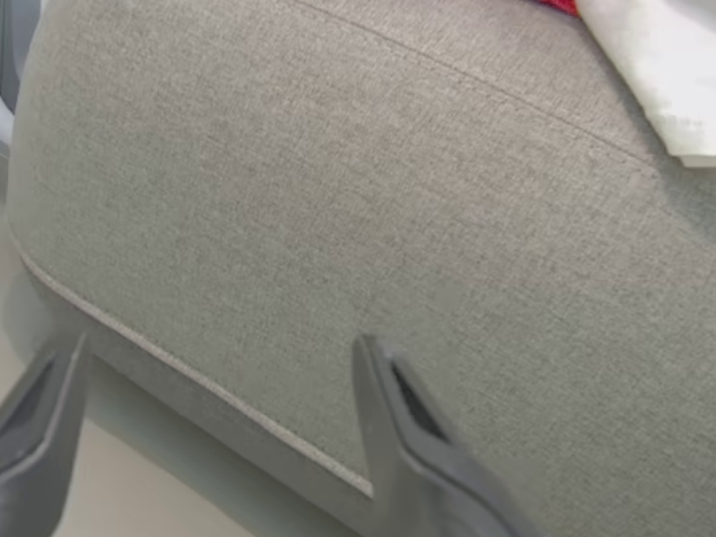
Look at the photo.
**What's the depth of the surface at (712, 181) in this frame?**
29.5 cm

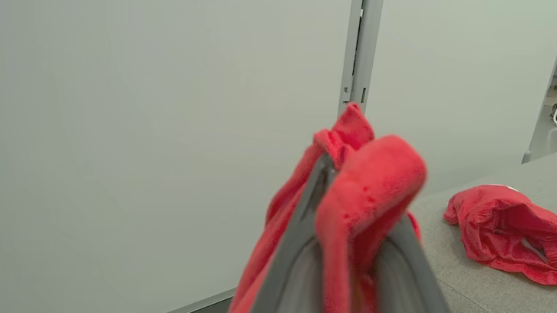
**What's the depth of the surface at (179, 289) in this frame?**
74.2 cm

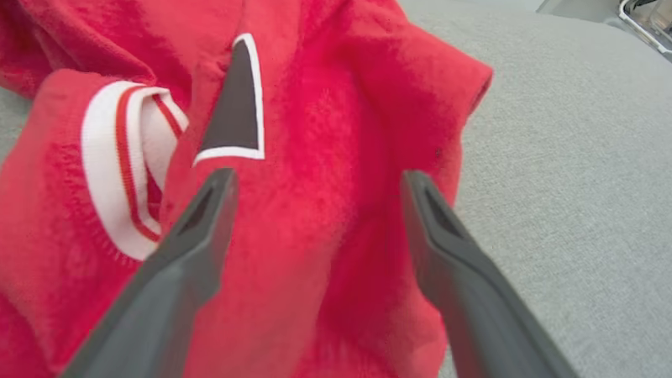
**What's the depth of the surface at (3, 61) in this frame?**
17.2 cm

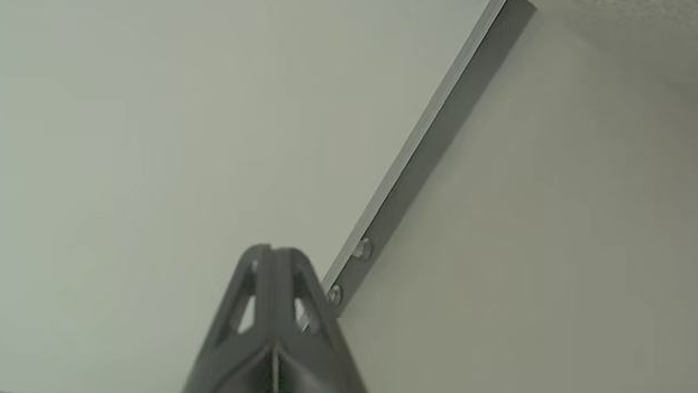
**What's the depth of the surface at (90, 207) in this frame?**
66.8 cm

